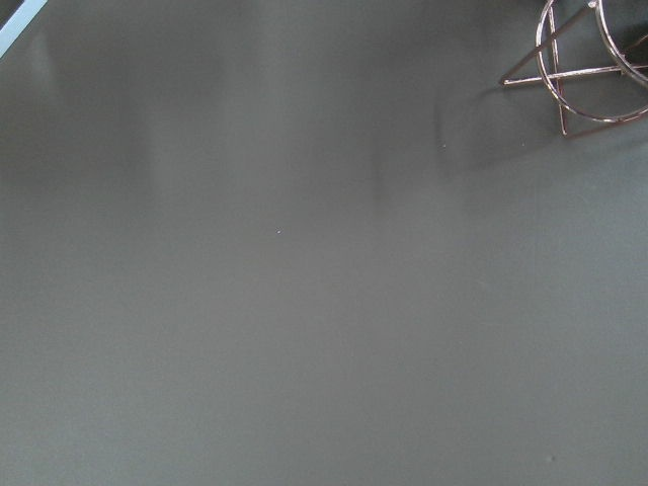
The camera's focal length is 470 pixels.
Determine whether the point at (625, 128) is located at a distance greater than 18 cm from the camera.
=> yep
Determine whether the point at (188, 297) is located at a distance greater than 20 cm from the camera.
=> yep
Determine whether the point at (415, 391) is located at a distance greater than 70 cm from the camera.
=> nope
